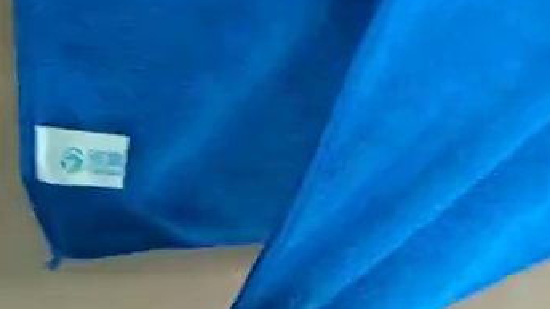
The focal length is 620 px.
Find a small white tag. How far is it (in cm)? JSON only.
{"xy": [83, 157], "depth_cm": 23.8}
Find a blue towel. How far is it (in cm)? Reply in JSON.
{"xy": [378, 29], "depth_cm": 22.9}
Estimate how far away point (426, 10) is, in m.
0.232
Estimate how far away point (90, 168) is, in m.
0.240
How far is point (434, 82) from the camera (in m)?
0.233
